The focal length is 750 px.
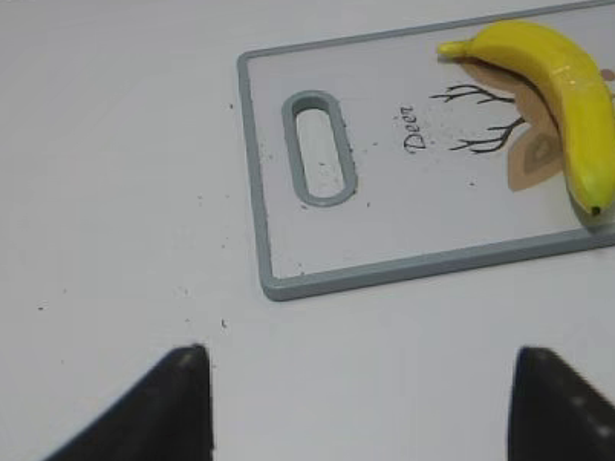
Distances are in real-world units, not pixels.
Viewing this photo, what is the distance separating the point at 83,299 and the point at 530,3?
402mm

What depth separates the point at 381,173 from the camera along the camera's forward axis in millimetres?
475

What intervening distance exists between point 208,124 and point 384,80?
0.422 ft

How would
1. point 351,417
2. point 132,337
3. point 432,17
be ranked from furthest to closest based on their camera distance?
1. point 432,17
2. point 132,337
3. point 351,417

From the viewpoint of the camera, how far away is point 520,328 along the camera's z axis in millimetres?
400

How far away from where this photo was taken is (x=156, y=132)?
52.3cm

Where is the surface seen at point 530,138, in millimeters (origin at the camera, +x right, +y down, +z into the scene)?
(145, -60, 480)

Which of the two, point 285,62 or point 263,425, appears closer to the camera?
point 263,425

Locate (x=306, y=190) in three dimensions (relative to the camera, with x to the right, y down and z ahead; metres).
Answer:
(0.000, -0.025, 0.472)

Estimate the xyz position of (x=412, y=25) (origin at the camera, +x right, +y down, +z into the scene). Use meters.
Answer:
(0.082, -0.160, 0.579)

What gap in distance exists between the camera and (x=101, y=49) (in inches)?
23.20

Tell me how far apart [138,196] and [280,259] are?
111 mm

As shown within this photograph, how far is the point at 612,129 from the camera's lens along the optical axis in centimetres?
44.0

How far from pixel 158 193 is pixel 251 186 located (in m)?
0.06

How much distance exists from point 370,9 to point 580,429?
545mm

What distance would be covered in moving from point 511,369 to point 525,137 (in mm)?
168

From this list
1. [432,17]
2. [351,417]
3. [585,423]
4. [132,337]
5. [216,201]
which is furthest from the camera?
[432,17]

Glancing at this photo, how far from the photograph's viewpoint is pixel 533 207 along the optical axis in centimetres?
44.5

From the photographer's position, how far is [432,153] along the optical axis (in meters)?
0.48

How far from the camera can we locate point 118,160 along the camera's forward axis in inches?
20.07

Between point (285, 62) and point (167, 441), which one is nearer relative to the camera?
point (167, 441)

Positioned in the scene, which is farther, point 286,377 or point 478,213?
point 478,213

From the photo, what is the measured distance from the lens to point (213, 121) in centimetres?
52.7
